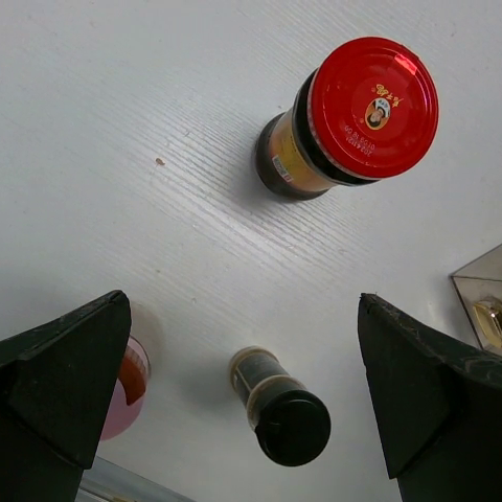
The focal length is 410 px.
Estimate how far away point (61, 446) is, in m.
0.099
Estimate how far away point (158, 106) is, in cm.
29.6
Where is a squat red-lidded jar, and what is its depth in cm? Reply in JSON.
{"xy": [359, 126], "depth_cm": 18.8}
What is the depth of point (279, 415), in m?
0.214
